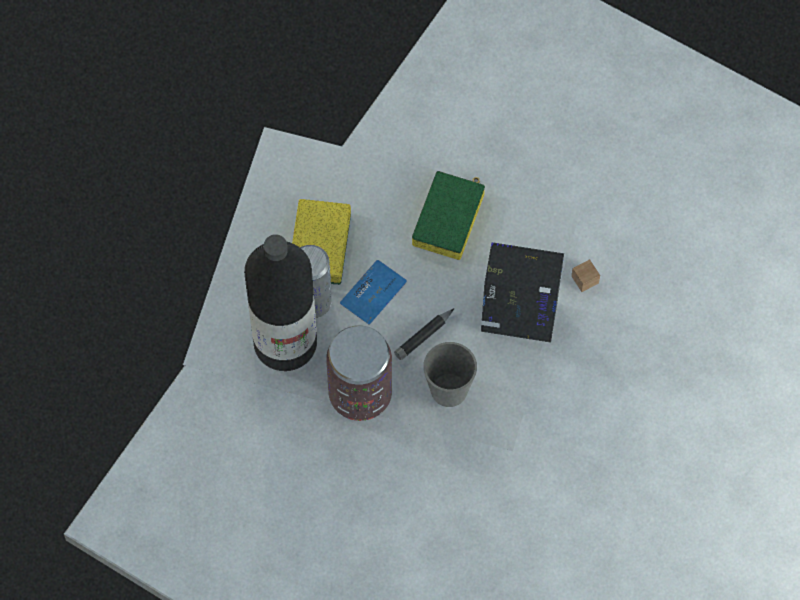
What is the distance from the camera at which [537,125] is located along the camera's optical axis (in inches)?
144.01

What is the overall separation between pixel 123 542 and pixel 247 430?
0.746ft

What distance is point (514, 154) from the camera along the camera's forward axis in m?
3.639

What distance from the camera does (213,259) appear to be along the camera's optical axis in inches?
168.69

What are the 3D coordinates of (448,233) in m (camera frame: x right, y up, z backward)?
(0.068, 0.093, -3.555)

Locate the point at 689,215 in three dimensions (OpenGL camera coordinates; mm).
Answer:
(409, 119, -3599)

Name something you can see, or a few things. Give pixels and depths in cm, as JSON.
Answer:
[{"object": "jar", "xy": [359, 373], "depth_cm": 334.7}, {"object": "cube", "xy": [585, 275], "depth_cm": 352.9}]

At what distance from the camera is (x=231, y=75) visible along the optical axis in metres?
4.430

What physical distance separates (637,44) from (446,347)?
0.590 m

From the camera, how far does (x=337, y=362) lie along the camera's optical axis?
3.354 meters

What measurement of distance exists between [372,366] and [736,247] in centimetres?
58.0

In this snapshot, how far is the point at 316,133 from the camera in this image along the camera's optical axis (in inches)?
172.56

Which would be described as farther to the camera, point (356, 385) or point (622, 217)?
point (622, 217)

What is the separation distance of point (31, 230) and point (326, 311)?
946 millimetres

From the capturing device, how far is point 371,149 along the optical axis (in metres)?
3.642

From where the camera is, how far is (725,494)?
3427mm
